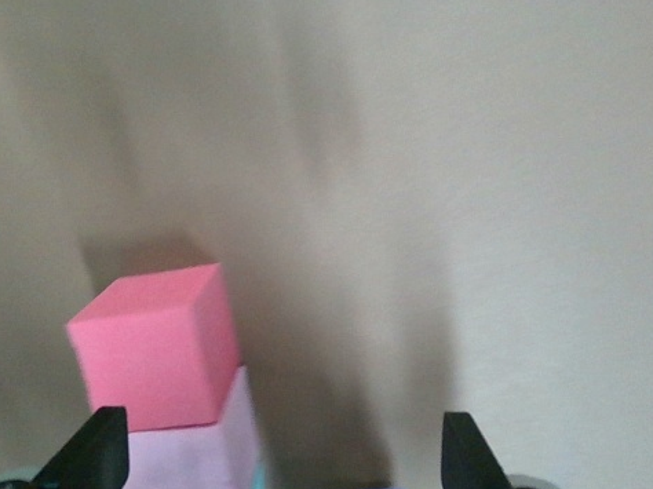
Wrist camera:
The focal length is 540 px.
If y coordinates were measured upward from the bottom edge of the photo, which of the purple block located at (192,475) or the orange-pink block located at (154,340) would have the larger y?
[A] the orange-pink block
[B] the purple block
A
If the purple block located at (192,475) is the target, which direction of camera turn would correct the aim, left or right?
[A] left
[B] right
A
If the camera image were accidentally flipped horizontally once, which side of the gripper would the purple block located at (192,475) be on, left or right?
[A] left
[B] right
B
